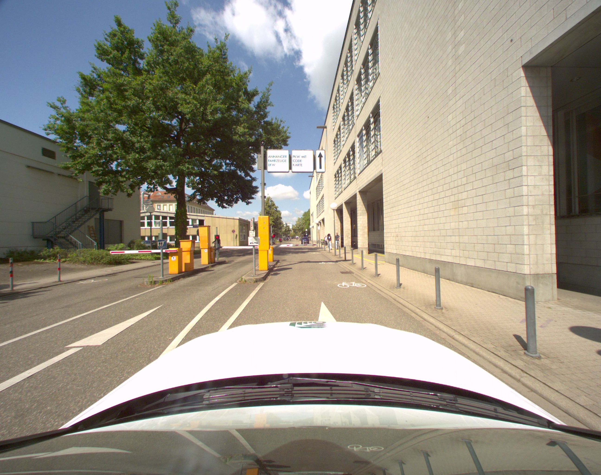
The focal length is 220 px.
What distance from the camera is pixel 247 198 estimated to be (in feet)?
79.3

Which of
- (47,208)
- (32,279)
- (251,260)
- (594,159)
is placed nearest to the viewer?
(594,159)

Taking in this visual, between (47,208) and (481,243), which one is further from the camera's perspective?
(47,208)

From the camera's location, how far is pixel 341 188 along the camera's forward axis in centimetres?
2614

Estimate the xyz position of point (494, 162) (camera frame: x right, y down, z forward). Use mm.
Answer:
(4444, -1691, 5264)

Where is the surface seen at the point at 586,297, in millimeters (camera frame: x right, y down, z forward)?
(5906, 1267, 4711)

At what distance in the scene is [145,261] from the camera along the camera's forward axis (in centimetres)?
1558

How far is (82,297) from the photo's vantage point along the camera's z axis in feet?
20.4

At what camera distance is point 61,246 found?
583 inches

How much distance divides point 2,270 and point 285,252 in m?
16.0

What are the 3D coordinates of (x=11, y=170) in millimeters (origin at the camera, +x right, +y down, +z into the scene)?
(-18075, -3979, 13840)

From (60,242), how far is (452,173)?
72.5 ft

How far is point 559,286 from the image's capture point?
569cm

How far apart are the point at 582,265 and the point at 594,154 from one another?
351cm

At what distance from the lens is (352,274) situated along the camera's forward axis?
9069 mm

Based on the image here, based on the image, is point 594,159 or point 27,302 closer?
point 27,302

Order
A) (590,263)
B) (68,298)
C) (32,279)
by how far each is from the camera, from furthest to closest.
(32,279) > (68,298) > (590,263)

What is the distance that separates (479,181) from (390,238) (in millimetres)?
5748

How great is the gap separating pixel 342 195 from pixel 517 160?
18.7 m

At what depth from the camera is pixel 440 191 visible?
7296mm

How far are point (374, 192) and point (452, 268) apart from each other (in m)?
11.5

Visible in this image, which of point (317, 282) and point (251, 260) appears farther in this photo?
point (251, 260)

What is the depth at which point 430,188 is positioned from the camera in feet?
25.7
